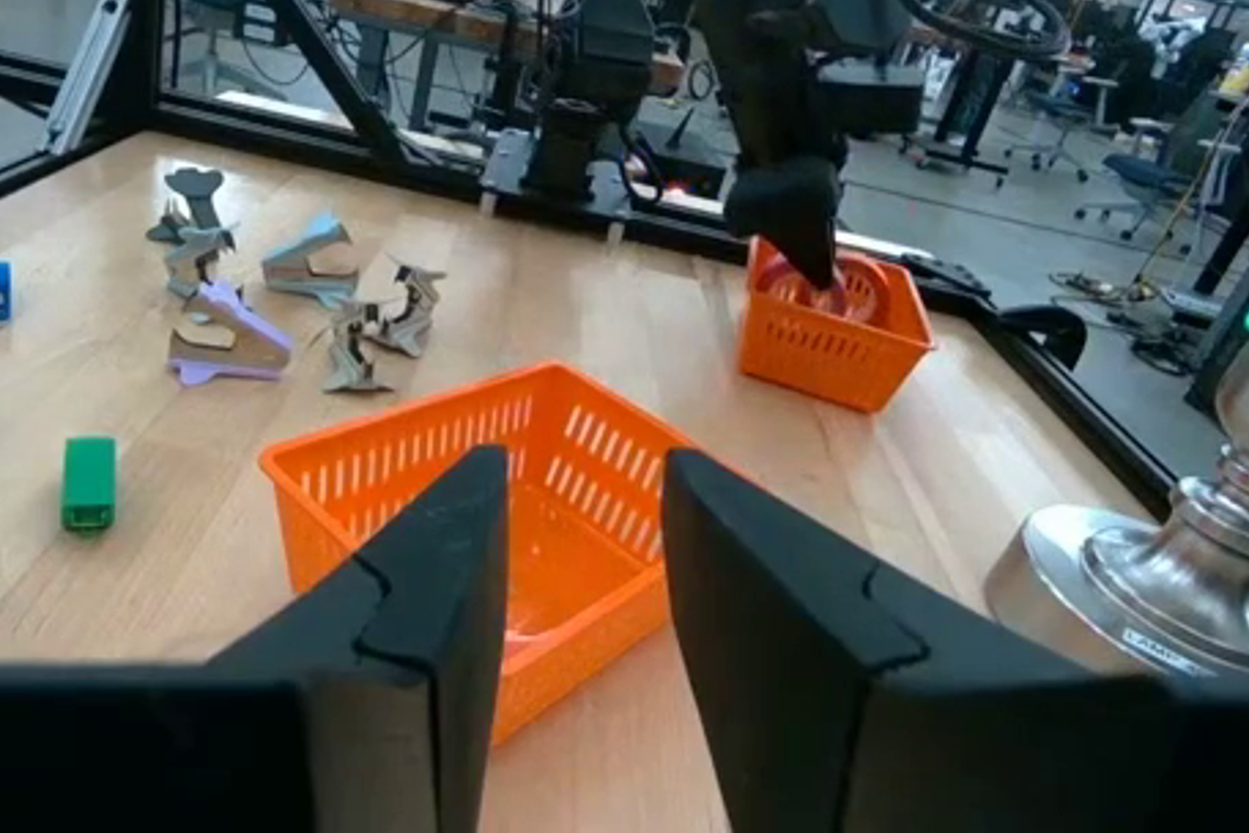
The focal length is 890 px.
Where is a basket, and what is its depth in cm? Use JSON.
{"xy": [823, 354], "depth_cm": 52.6}
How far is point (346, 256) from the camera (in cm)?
58.4
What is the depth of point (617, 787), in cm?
26.5
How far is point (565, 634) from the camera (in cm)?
25.3
